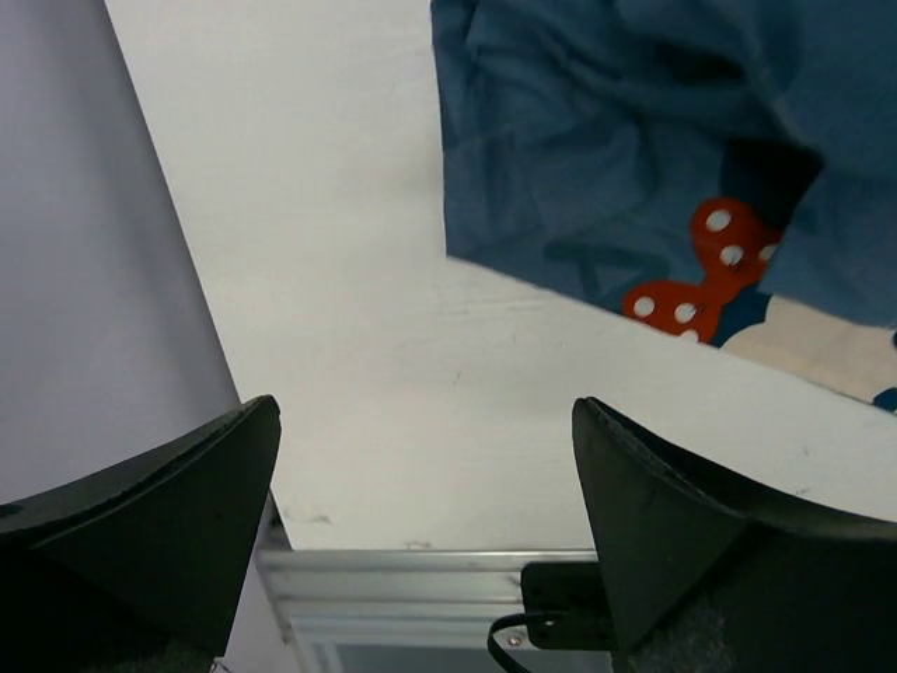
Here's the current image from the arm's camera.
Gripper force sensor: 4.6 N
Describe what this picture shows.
A dark two-fingered gripper is held over a white surface with a crumpled piece of patterned blue fabric lying on it, and a metallic bar runs along the surface's edge.
How far do the fingertips need to slide left or right to match up with the point at 422,575, in centimetres? Answer in JSON. Positive means right.
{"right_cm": -1.1}
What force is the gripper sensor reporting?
The gripper force sensor reports 4.6 N.
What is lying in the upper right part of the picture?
A crumpled blue cloth
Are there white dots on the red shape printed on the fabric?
Yes, the red shape has white dots on it.
